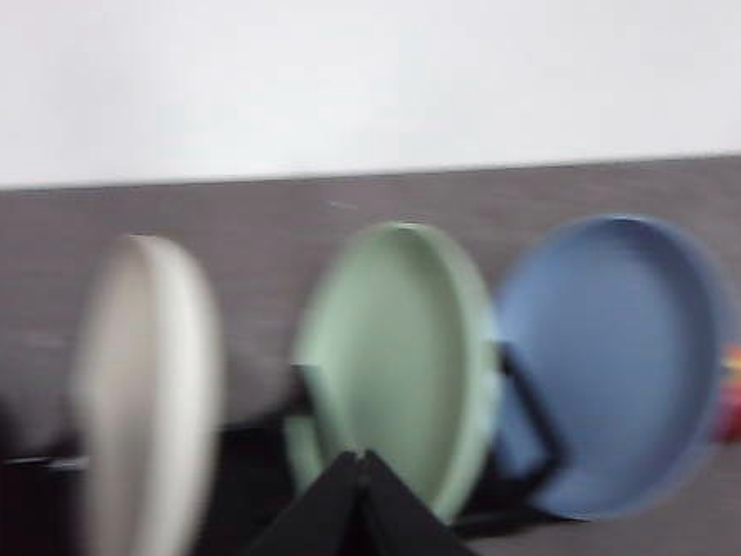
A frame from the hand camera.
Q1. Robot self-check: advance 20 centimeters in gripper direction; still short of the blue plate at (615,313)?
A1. yep

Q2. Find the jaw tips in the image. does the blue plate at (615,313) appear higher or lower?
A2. In the image, the blue plate at (615,313) appears higher than the jaw tips.

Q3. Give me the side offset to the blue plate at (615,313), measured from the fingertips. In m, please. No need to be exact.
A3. For the fingers to line up with the blue plate at (615,313), the hand should shift 0.18 meters to the right.

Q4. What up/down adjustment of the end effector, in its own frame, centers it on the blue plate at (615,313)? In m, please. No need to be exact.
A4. In the gripper's own frame, the vertical correction needed to align with the blue plate at (615,313) is 0.11 meters down.

